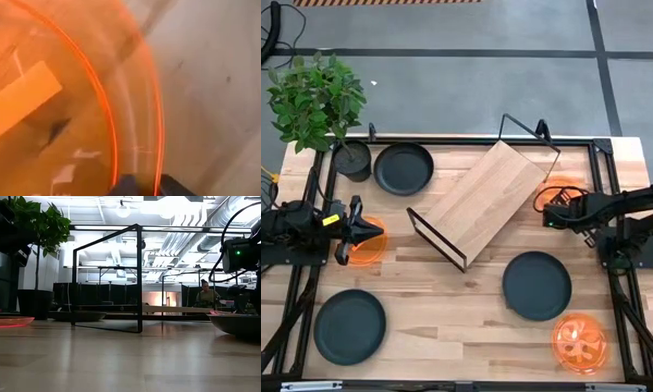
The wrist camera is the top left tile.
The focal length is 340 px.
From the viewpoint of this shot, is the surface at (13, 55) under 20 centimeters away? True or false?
True
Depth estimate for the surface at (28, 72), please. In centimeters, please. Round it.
12
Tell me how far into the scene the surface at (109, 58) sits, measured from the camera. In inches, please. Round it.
5
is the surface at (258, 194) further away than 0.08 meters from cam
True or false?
True
